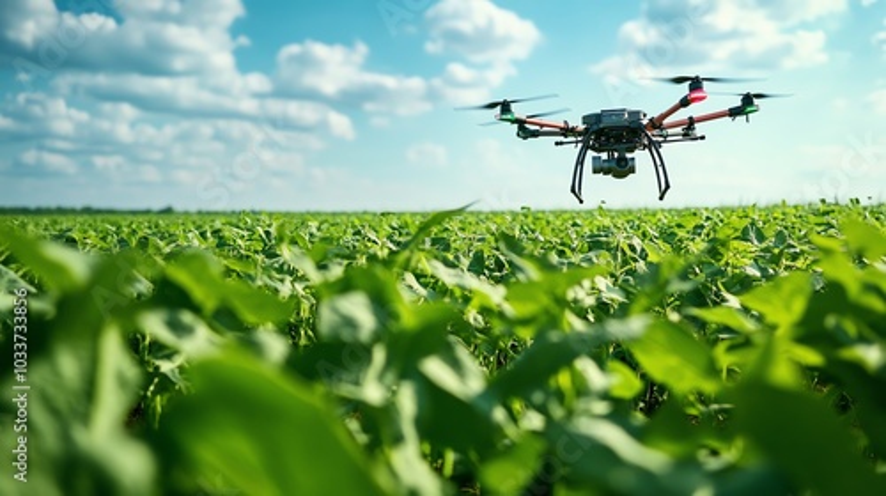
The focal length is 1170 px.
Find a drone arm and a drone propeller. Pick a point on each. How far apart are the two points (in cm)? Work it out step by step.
Drone arm: at (713, 116), depth ≈ 417.0 cm
Drone propeller: at (700, 78), depth ≈ 382.8 cm
Offset across the image ≈ 14.6 cm
Depth offset = 417.0 - 382.8 = 34.2 cm
Total distance = √(offset across the image² + depth offset²) = √(14.6² + 34.2²) = 37.2 cm
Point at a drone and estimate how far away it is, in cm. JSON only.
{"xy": [624, 130], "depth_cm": 406.6}
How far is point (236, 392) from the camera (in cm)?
146.2
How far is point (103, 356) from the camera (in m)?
1.472
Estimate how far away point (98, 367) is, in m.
1.472
